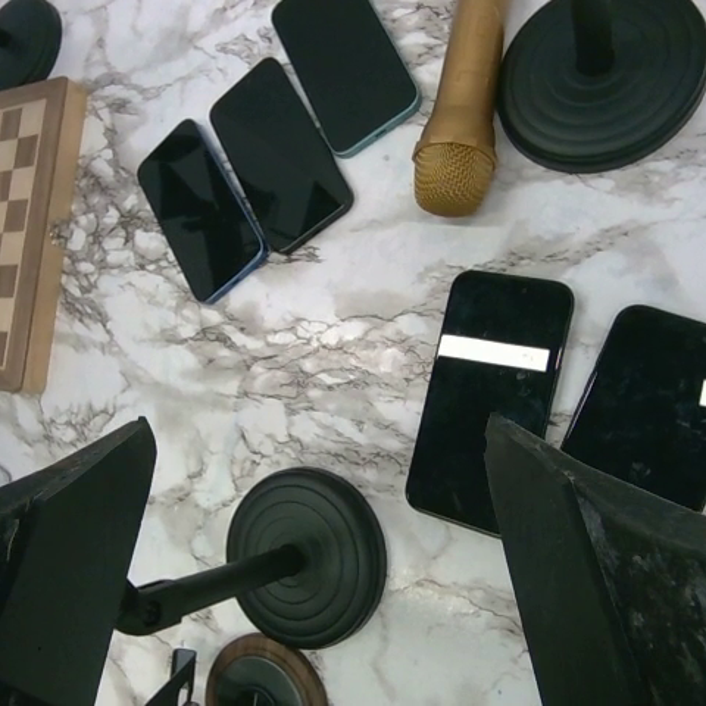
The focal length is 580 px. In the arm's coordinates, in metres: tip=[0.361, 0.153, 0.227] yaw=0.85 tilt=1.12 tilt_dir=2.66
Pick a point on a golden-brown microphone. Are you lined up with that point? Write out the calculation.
Golden-brown microphone: at (453, 155)
Spot straight below the gripper: (494, 452)
Gap right in the picture: about -0.002 m
Gap up in the picture: about 0.161 m
Picture right, in the arm's axes = (cos(yaw), sin(yaw)) = (cos(0.85), sin(0.85)) = (0.660, 0.751)
Picture up, in the arm's axes = (-sin(yaw), cos(yaw)) = (-0.751, 0.660)
Move = gap right * picture right + gap up * picture up = -0.002 * (0.660, 0.751) + 0.161 * (-0.751, 0.660) = (-0.122, 0.105) m
Goal = tip + move = (0.361, 0.153) + (-0.122, 0.105) = (0.239, 0.258) m
Distance to move = sqrt((-0.122)^2 + 0.105^2) = 0.161 m
Lined up (within 0.02 m)? 0.161 >= 0.02, so no
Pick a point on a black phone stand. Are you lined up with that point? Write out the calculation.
Black phone stand: at (600, 81)
Spot straight below the gripper: (494, 452)
Gap right in the picture: about 0.076 m
Gap up in the picture: about 0.200 m
Picture right, in the arm's axes = (cos(yaw), sin(yaw)) = (cos(0.85), sin(0.85)) = (0.660, 0.751)
Picture up, in the arm's axes = (-sin(yaw), cos(yaw)) = (-0.751, 0.660)
Move = gap right * picture right + gap up * picture up = 0.076 * (0.660, 0.751) + 0.200 * (-0.751, 0.660) = (-0.100, 0.189) m
Goal = tip + move = (0.361, 0.153) + (-0.100, 0.189) = (0.261, 0.342) m
Distance to move = sqrt((-0.100)^2 + 0.189^2) = 0.214 m
Lined up (within 0.02 m)? 0.214 >= 0.02, so no
